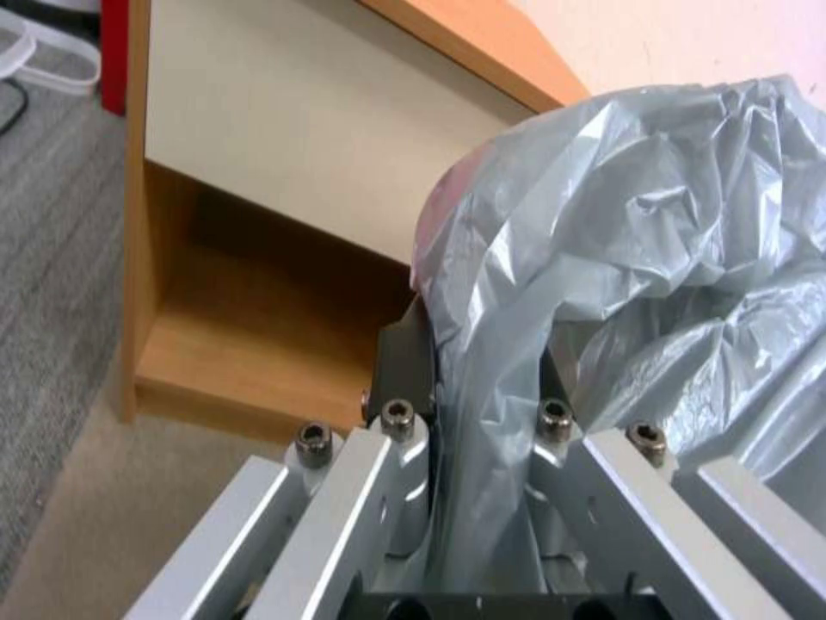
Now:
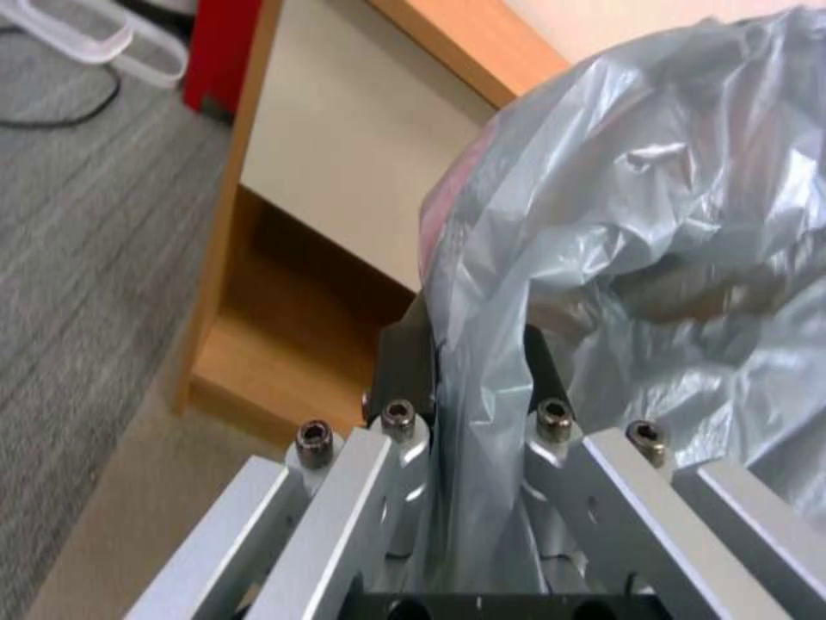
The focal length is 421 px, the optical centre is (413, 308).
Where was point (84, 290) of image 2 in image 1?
[9, 316]
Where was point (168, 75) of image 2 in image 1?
[82, 81]
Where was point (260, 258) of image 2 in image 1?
[199, 249]
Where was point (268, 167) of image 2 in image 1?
[173, 135]
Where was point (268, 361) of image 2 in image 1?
[216, 349]
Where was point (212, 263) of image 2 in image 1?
[134, 253]
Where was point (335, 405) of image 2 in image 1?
[292, 379]
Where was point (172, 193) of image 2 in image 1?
[100, 202]
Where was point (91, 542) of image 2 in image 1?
[43, 567]
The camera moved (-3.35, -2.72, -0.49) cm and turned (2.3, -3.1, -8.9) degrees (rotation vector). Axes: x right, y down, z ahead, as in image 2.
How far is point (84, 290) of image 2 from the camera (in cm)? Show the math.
Match in image 1: (9, 316)
Lens distortion: small
With the camera's turn undone = (9, 316) rotated by (-2.3, 3.1, 8.9) degrees = (53, 274)
Disparity in x = 53 - 84 = -31 px
Pixels from centre = 53 - 413 = -360 px
Depth = (focal length × move right - pixels from centre × move ahead) / disparity = (421 × (-3.35) - (-360) × (-0.49)) / (-31) = (-1410.35 - 176.4) / (-31) = -1586.75 / (-31) = 51.2 cm
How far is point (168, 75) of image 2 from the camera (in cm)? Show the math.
Match in image 1: (82, 81)
Lens distortion: small, but non-square pixels can throw off triangulation
Depth by eye ≈ 80.0 cm
